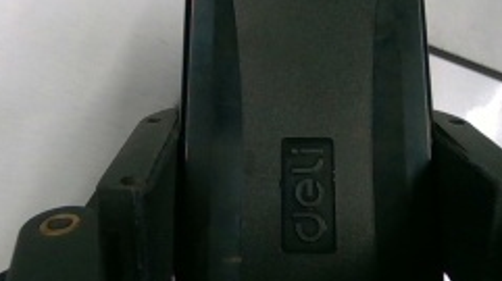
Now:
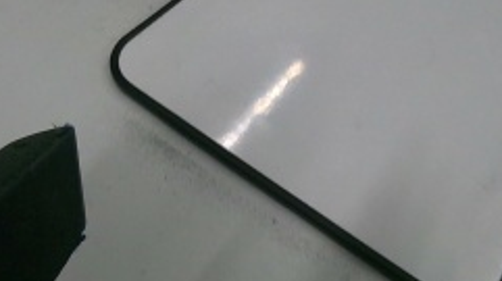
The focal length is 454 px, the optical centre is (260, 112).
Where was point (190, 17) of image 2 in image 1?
out of view
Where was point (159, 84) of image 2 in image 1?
out of view
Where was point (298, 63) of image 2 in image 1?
out of view
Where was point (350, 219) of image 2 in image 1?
out of view
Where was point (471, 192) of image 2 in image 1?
out of view
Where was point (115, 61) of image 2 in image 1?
out of view
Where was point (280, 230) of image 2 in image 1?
out of view
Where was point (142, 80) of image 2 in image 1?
out of view
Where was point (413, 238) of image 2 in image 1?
out of view
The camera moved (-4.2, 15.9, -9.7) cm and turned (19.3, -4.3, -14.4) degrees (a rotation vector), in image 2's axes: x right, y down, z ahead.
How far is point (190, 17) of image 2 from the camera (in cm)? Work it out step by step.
Match in image 1: out of view, so can't triangulate
Estimated depth ≈ 19.6 cm
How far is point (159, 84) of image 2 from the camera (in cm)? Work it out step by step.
Match in image 1: out of view, so can't triangulate
Estimated depth ≈ 17.4 cm
